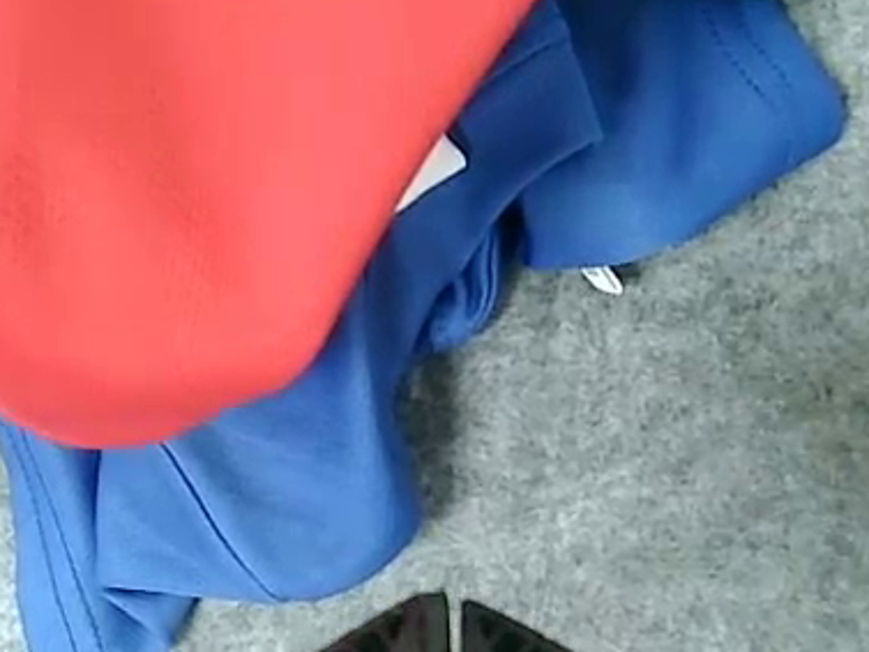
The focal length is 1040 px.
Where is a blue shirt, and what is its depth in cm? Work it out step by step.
Pixel: (282, 468)
Endpoints: (22, 624), (782, 14)
Size in pixels = √((782 − 22)² + (624 − 14)²) = 975 px
Real size ≈ 21.8 cm
Distance from the camera = focal length × real size / size in pixels = 1040 × 21.8 / 975 = 23.3 cm
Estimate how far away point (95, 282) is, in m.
0.122
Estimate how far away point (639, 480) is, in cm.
23.0
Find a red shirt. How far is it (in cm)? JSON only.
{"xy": [125, 125], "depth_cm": 11.8}
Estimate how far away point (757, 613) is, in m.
0.224
